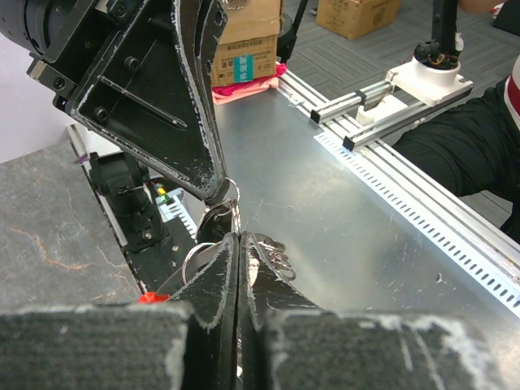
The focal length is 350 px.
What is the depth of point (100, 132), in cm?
16.8
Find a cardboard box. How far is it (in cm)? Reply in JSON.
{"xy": [348, 16], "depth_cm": 274.0}
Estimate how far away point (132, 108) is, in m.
0.176
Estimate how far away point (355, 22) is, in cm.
274.1
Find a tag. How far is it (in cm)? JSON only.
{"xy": [244, 61], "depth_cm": 82.1}
